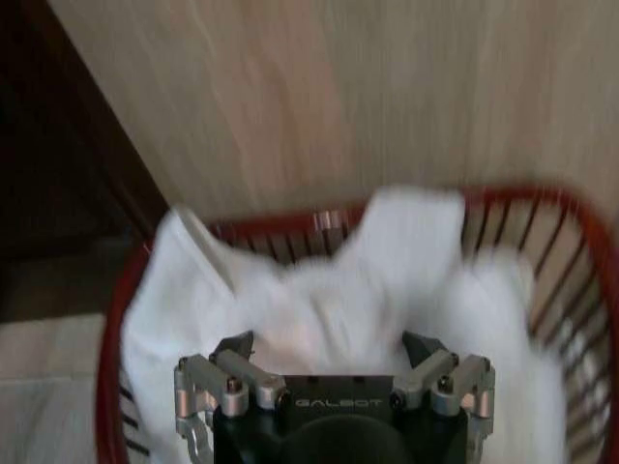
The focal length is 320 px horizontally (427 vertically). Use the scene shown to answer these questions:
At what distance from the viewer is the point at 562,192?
26.8 cm

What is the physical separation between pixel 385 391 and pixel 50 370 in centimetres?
78.6

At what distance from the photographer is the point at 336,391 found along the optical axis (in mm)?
136

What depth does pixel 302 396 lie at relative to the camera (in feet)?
0.438

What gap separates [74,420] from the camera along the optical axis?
58.2 cm

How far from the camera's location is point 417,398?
4.96 inches

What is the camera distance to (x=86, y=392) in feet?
1.986

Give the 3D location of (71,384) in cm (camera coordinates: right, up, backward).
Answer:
(-48.5, -22.1, -62.0)

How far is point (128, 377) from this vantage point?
0.267 meters

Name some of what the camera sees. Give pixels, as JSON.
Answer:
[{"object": "white towel", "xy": [319, 301]}, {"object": "red wire hamper", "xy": [580, 261]}]

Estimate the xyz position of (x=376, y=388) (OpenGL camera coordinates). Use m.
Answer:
(0.027, -0.050, -0.136)

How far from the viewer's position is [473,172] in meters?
0.276

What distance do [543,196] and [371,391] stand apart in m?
0.232
